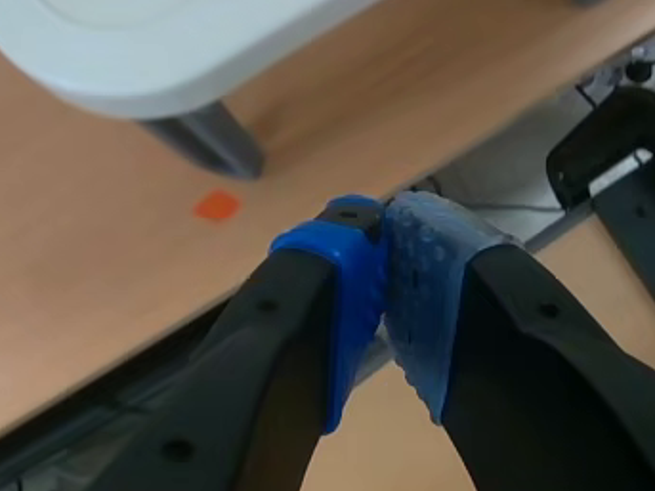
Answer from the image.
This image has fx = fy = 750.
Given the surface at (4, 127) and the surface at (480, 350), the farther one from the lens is the surface at (4, 127).
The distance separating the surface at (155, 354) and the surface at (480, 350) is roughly 42 centimeters.
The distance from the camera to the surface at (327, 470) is 44 centimeters.
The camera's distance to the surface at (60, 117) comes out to 48 centimeters.
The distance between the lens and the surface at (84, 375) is 47 centimeters.
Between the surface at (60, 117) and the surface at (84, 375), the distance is 17 centimeters.
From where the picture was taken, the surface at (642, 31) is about 45 centimeters away.
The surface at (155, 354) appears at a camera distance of 50 centimeters.
